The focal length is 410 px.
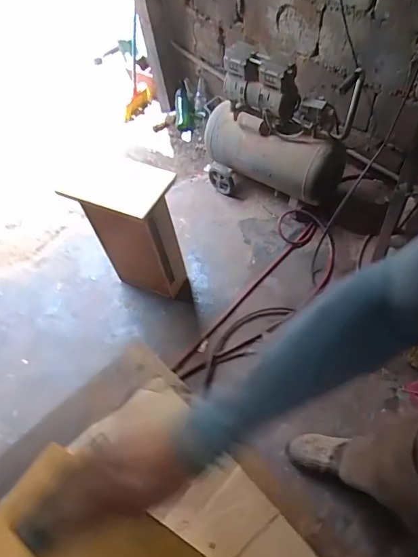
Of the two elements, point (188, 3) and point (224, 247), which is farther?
point (188, 3)

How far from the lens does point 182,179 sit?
217.1cm

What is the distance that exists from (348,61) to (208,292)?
1.11 meters

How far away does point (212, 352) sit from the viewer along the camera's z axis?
60.99 inches

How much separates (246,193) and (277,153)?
0.31 meters

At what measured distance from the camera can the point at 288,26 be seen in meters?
1.82

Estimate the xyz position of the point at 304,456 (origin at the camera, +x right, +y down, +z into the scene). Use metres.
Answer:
(0.298, 0.552, 1.231)

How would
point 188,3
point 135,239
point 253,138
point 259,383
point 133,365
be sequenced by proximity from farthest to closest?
point 188,3, point 253,138, point 135,239, point 133,365, point 259,383

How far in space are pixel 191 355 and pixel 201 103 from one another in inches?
61.02

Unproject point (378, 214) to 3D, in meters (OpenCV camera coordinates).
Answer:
(0.783, -0.292, 1.830)

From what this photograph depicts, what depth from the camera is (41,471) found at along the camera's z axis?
44.4 centimetres

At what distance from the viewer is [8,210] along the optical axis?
93.33 inches

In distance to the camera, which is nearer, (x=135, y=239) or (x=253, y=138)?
(x=135, y=239)

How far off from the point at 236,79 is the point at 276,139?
10.68 inches

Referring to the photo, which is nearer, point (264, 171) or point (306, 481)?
point (306, 481)

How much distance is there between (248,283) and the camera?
1.72 m

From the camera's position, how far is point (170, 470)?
1.231ft

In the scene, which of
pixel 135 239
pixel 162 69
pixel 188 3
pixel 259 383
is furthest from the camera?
pixel 162 69

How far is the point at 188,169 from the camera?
2.21 m

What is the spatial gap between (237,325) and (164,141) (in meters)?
1.41

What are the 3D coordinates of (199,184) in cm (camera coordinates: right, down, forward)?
(-3.6, -46.8, 211.3)

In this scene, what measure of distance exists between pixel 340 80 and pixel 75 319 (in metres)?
1.48

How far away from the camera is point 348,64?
1691 millimetres
